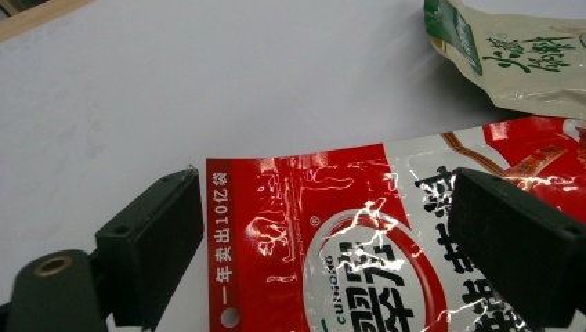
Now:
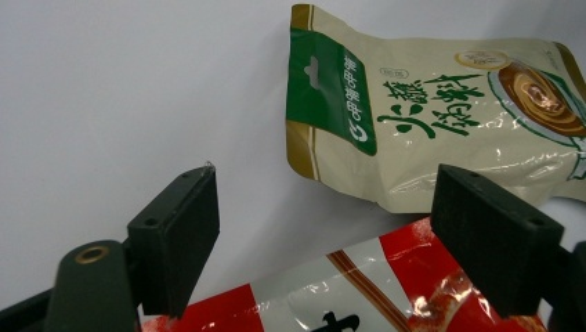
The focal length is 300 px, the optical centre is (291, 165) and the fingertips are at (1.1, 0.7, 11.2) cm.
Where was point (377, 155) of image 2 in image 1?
[483, 77]
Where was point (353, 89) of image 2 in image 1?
[463, 37]
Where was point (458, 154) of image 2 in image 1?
[550, 81]
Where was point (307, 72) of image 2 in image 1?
[436, 14]
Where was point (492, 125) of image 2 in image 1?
[582, 66]
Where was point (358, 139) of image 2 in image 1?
[471, 63]
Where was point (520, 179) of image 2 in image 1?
out of view
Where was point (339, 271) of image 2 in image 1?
[448, 146]
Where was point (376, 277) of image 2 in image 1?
[479, 149]
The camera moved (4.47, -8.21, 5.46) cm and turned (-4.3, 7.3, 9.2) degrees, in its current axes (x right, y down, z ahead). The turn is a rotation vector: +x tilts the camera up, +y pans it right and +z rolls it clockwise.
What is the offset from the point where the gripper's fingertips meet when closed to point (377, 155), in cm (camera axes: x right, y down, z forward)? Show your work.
Match in image 1: (483, 77)
Lens distortion: small
Without the rotation = (483, 77) rotated by (4.3, -7.3, -9.2) degrees = (420, 33)
Parallax in y = 33 - 155 = -122 px
Pixels from centre = 33 - 165 = -132 px
Depth = (focal length * move down - pixels from centre * move ahead) / parallax = (300 * (-8.21) - (-132) * 5.46) / (-122) = (-2463 - (-720.72)) / (-122) = -1742.28 / (-122) = 14.3 cm
Right of the camera = (x - centre x) * depth / focal length = (377 - 291) * 14.3 / 300 = 4.1 cm
Down from the camera = (y - centre y) * depth / focal length = (155 - 165) * 14.3 / 300 = -0.5 cm
From the fingertips = (right, down, depth) - fingertips = (4.1, -0.5, 14.3) - (1.1, 0.7, 11.2) = (3.0, -1.2, 3.1) cm
Between the fingers? no
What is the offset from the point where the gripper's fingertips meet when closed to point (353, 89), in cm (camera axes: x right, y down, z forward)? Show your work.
Match in image 1: (463, 37)
Lens distortion: small
Without the rotation = (463, 37) rotated by (4.3, -7.3, -9.2) degrees = (398, -5)
Parallax in y = -5 - 89 = -94 px
Pixels from centre = -5 - 165 = -170 px
Depth = (focal length * move down - pixels from centre * move ahead) / parallax = (300 * (-8.21) - (-170) * 5.46) / (-94) = (-2463 - (-928.2)) / (-94) = -1534.8 / (-94) = 16.3 cm
Right of the camera = (x - centre x) * depth / focal length = (353 - 291) * 16.3 / 300 = 3.4 cm
Down from the camera = (y - centre y) * depth / focal length = (89 - 165) * 16.3 / 300 = -4.1 cm
From the fingertips = (right, down, depth) - fingertips = (3.4, -4.1, 16.3) - (1.1, 0.7, 11.2) = (2.3, -4.8, 5.1) cm
Between the fingers? no
